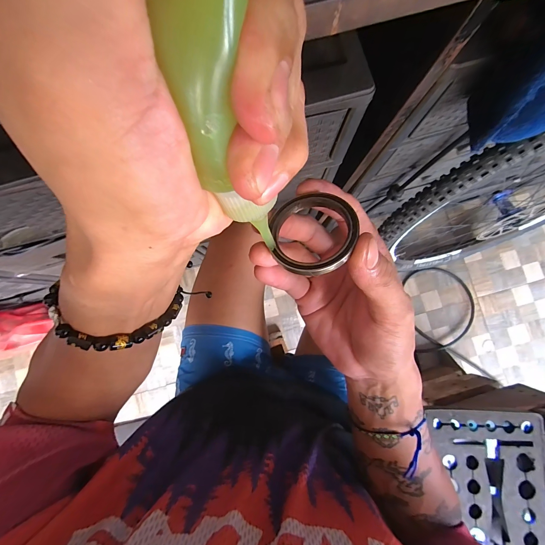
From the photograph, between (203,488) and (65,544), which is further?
(203,488)

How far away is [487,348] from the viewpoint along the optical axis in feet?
3.340

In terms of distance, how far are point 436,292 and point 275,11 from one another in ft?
3.850

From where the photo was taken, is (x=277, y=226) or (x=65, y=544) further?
(x=65, y=544)

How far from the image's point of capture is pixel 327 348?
22.2cm

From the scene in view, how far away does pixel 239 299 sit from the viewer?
0.506m

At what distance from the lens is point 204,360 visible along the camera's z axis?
1.596 feet

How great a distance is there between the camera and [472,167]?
0.485 meters

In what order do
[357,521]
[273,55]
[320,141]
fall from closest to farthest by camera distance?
[273,55], [357,521], [320,141]

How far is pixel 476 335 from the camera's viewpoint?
1021 millimetres

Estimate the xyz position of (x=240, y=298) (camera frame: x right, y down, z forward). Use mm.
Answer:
(-58, 48, 506)

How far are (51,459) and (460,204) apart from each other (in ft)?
4.098

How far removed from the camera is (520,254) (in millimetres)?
1025

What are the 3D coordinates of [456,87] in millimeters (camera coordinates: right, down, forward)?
(236, -237, 354)

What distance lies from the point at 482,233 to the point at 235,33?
0.890 m

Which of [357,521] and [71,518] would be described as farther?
[357,521]

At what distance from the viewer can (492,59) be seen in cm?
31.9

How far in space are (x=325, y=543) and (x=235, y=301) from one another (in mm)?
353

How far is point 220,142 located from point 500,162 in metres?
0.570

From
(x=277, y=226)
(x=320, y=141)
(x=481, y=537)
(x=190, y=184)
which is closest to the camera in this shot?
(x=190, y=184)

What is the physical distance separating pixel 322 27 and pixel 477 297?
3.762 feet

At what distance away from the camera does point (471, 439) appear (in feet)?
1.870

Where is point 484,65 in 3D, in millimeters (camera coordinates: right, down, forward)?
(252, -246, 328)
